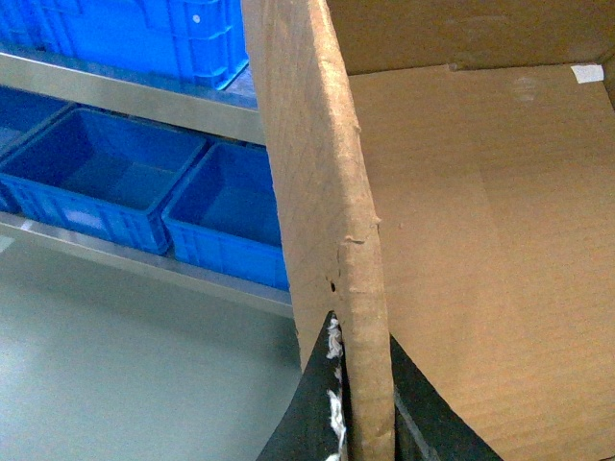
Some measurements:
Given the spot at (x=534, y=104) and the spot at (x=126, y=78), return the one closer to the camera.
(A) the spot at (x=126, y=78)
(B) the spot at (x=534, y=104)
B
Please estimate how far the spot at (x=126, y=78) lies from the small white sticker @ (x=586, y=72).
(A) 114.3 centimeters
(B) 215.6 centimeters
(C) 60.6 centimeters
C
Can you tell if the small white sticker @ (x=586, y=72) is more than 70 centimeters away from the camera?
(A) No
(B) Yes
A
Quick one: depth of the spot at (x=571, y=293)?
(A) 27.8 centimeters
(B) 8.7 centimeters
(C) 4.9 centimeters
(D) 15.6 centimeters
A
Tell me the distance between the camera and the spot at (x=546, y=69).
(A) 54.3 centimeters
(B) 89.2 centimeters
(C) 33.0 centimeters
C
